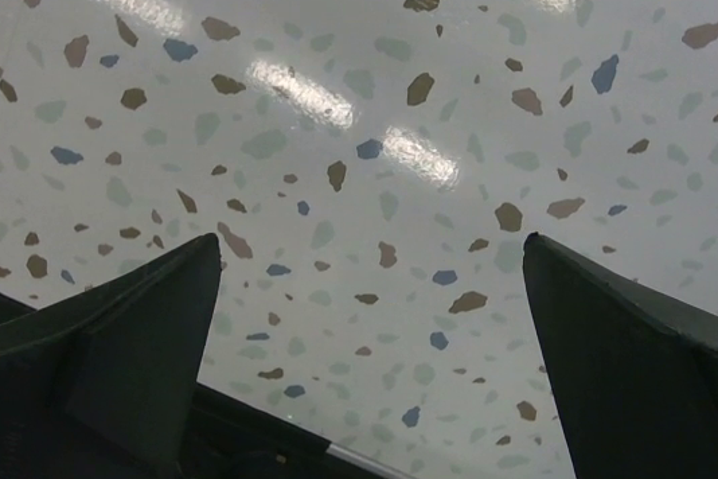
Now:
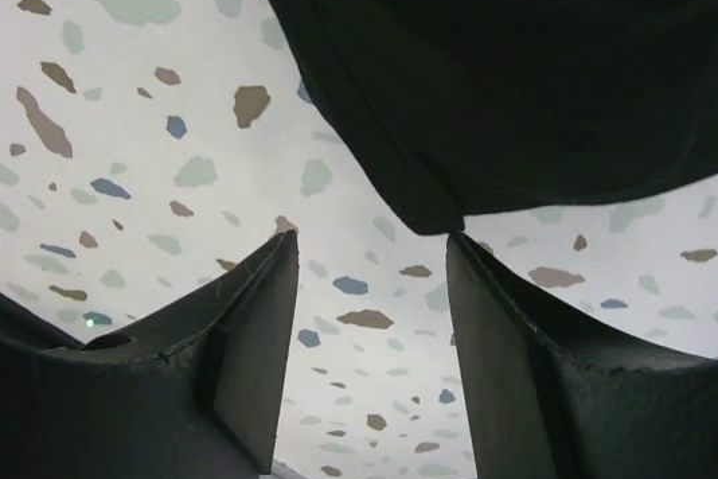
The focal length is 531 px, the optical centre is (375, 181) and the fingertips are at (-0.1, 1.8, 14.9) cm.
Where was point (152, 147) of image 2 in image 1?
[294, 228]
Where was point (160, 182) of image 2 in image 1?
[304, 251]
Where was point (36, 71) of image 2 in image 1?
[225, 208]
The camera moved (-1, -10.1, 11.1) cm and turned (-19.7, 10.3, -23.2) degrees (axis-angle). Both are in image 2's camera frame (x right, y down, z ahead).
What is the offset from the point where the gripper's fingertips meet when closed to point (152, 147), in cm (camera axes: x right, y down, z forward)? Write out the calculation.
Match in image 1: (294, 228)
Lens distortion: small
Corrected for the turn = (294, 228) rotated by (19.7, -10.3, 23.2) degrees = (214, -16)
Shift in y = -16 - 147 = -163 px
Pixels from centre = -16 - 181 = -197 px
Depth = (focal length * move down - pixels from centre * move ahead) / shift = (531 * (-10.1) - (-197) * 11.1) / (-163) = (-5363.1 - (-2186.7)) / (-163) = -3176.4 / (-163) = 19.5 cm
Right of the camera = (x - centre x) * depth / focal length = (152 - 375) * 19.5 / 531 = -8.2 cm
Down from the camera = (y - centre y) * depth / focal length = (147 - 181) * 19.5 / 531 = -1.2 cm
Offset = (right, down, depth) - fingertips = (-8.2, -1.2, 19.5) - (-0.1, 1.8, 14.9) = (-8.1, -3.0, 4.6) cm
Between the fingers? no
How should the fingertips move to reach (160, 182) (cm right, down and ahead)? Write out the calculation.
Match in image 1: (304, 251)
Lens distortion: small
Corrected for the turn = (304, 251) rotated by (19.7, -10.3, 23.2) degrees = (217, 13)
Shift in y = 13 - 182 = -169 px
Pixels from centre = 13 - 181 = -168 px
Depth = (focal length * move down - pixels from centre * move ahead) / shift = (531 * (-10.1) - (-168) * 11.1) / (-169) = (-5363.1 - (-1864.8)) / (-169) = -3498.3 / (-169) = 20.7 cm
Right of the camera = (x - centre x) * depth / focal length = (160 - 375) * 20.7 / 531 = -8.4 cm
Down from the camera = (y - centre y) * depth / focal length = (182 - 181) * 20.7 / 531 = 0.0 cm
Offset = (right, down, depth) - fingertips = (-8.4, 0.0, 20.7) - (-0.1, 1.8, 14.9) = (-8.3, -1.8, 5.8) cm
Between the fingers? no
